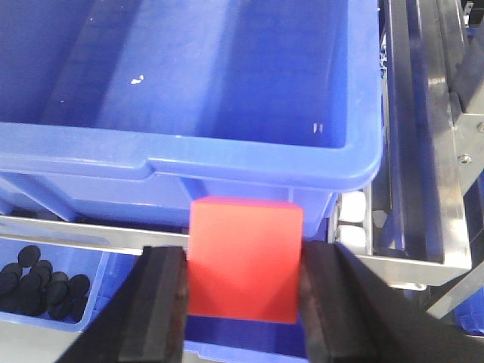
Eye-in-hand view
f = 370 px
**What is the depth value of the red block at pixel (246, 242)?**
0.107m

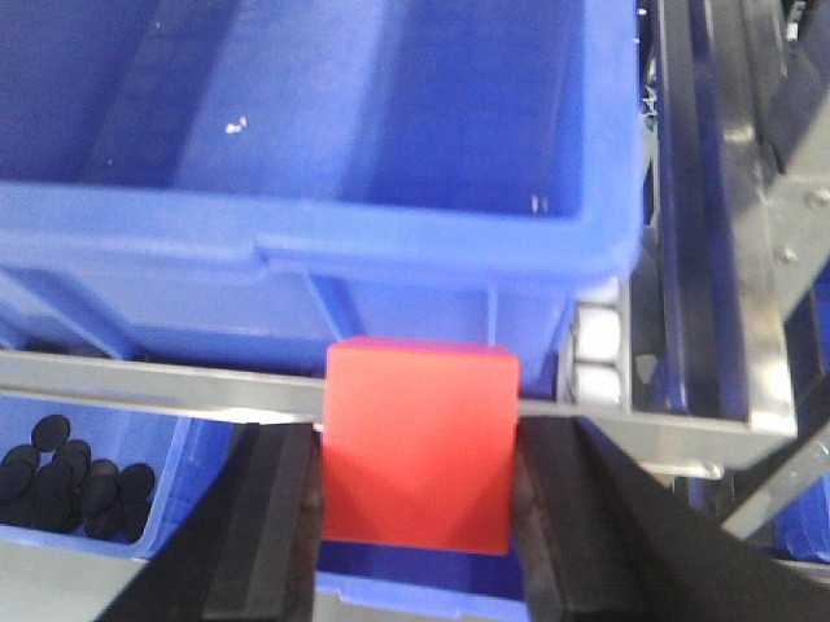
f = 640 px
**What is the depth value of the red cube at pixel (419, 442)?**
0.110m

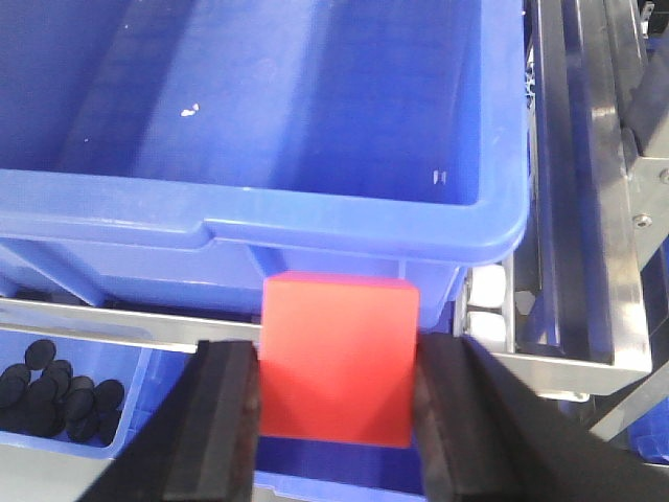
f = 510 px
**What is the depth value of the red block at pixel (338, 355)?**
0.108m

